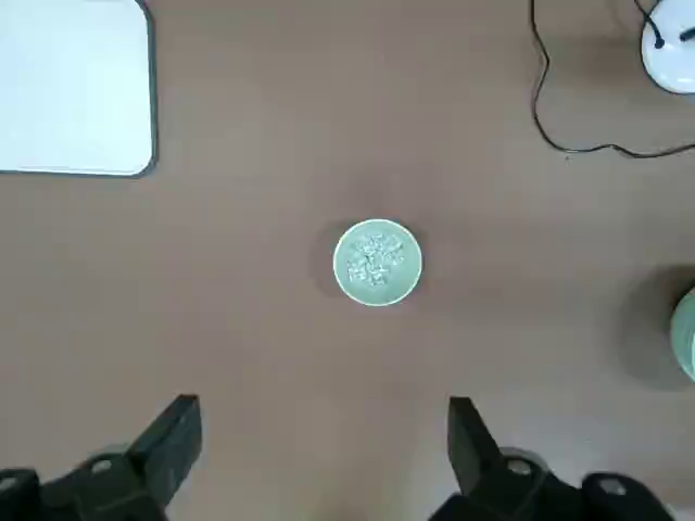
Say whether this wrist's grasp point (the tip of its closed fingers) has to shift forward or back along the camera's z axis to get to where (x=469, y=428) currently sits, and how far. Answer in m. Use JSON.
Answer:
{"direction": "back", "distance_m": 0.040}

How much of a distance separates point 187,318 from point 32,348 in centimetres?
25.7

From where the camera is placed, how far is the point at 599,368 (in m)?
0.652

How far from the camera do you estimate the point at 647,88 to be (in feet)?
1.892

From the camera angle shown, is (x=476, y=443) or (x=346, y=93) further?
(x=346, y=93)

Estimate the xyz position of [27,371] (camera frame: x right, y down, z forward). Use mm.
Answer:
(-514, 168, 667)

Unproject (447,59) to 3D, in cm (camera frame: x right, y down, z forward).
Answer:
(13.5, -28.5, 57.5)

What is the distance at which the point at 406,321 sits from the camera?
2.110ft

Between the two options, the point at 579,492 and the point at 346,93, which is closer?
the point at 579,492

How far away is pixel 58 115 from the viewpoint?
590 millimetres

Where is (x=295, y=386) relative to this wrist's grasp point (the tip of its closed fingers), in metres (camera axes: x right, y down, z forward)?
(-0.076, 0.140, 0.509)

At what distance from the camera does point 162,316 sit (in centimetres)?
64.7

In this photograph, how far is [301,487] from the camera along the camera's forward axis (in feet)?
2.289

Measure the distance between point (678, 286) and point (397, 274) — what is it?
0.423 meters

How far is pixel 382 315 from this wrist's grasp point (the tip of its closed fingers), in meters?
0.491

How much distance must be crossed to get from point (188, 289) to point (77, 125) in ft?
0.912

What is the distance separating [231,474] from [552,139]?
721mm

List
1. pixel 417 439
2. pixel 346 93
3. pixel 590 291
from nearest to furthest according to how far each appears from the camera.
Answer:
pixel 346 93 < pixel 590 291 < pixel 417 439

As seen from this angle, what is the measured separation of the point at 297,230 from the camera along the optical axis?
62.2cm

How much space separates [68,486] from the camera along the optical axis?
93mm

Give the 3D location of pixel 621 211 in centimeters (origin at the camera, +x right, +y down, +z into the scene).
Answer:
(39.6, -8.1, 60.8)

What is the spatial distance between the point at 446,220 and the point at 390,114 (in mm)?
171

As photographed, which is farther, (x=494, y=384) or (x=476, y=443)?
(x=494, y=384)

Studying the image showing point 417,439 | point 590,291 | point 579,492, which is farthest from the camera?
point 417,439

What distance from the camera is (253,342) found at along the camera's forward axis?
0.653 meters

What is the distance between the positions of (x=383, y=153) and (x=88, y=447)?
0.672 m

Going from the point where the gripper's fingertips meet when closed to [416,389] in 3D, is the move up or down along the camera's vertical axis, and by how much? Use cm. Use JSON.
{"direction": "down", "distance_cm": 14.2}
